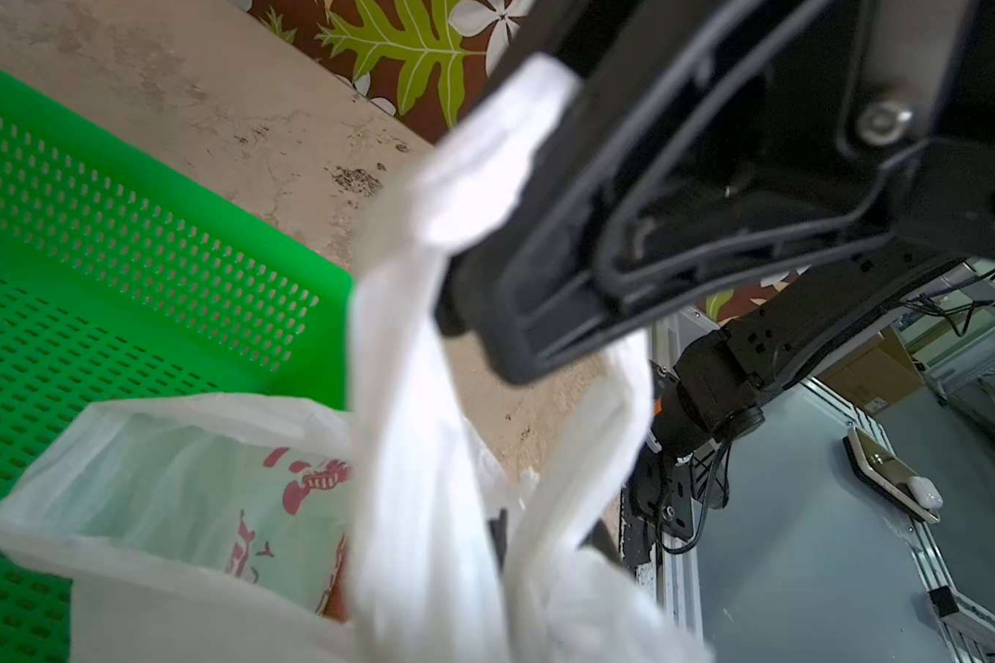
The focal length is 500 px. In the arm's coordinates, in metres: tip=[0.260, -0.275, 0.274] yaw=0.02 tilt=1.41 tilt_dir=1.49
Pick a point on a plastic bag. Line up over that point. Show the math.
Plastic bag: at (461, 639)
Where the gripper would land: (548, 547)
Gap right in the picture ≈ -0.021 m
Gap up in the picture ≈ -0.021 m
Picture right, in the arm's axes = (cos(yaw), sin(yaw)) = (cos(0.02), sin(0.02)) = (1.000, 0.020)
Picture up, in the arm's axes = (-sin(yaw), cos(yaw)) = (-0.020, 1.000)
Move = gap right × picture right + gap up × picture up = -0.021 × (1.000, 0.020) + (-0.021) × (-0.020, 1.000) = (-0.021, -0.021) m
Target = tip + move = (0.260, -0.275) + (-0.021, -0.021) = (0.239, -0.296) m
Length of the move = √((-0.021)² + (-0.021)²) = 0.030 m
Lined up already (within 0.02 m)? 0.030 ≥ 0.02, so no
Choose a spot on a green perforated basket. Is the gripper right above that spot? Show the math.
Green perforated basket: at (58, 279)
Where the gripper would land: (548, 547)
Gap right in the picture ≈ -0.213 m
Gap up in the picture ≈ 0.198 m
Picture right, in the arm's axes = (cos(yaw), sin(yaw)) = (cos(0.02), sin(0.02)) = (1.000, 0.020)
Picture up, in the arm's axes = (-sin(yaw), cos(yaw)) = (-0.020, 1.000)
Move = gap right × picture right + gap up × picture up = -0.213 × (1.000, 0.020) + 0.198 × (-0.020, 1.000) = (-0.217, 0.194) m
Target = tip + move = (0.260, -0.275) + (-0.217, 0.194) = (0.043, -0.081) m
Length of the move = √((-0.217)² + 0.194²) = 0.291 m
Lined up (within 0.02 m)? 0.291 ≥ 0.02, so no
